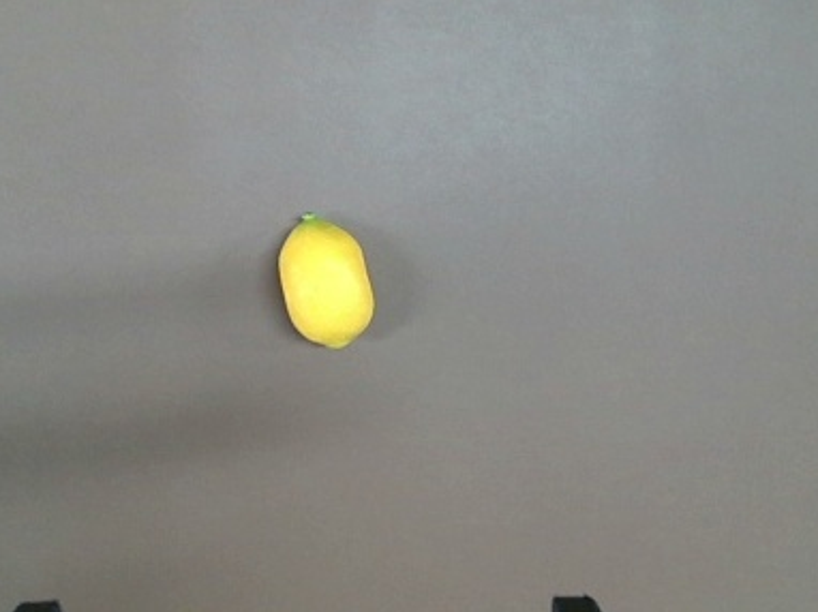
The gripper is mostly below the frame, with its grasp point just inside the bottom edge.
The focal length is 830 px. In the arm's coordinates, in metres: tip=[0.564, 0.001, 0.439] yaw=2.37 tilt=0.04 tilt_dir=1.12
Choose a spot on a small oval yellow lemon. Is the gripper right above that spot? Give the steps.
Small oval yellow lemon: pixel (328, 296)
Where the gripper would land: (334, 308)
Offset right in the picture ≈ -0.003 m
Offset up in the picture ≈ 0.008 m
Picture right, in the arm's axes = (cos(yaw), sin(yaw)) = (cos(2.37), sin(2.37)) = (-0.717, 0.697)
Picture up, in the arm's axes = (-sin(yaw), cos(yaw)) = (-0.697, -0.717)
Move = offset right * picture right + offset up * picture up = -0.003 * (-0.717, 0.697) + 0.008 * (-0.697, -0.717) = (-0.003, -0.008) m
Goal = tip + move = (0.564, 0.001) + (-0.003, -0.008) = (0.561, -0.007) m
Length of the move = sqrt((-0.003)^2 + (-0.008)^2) = 0.009 m
Lined up (within 0.02 m)? 0.009 < 0.02, so yes
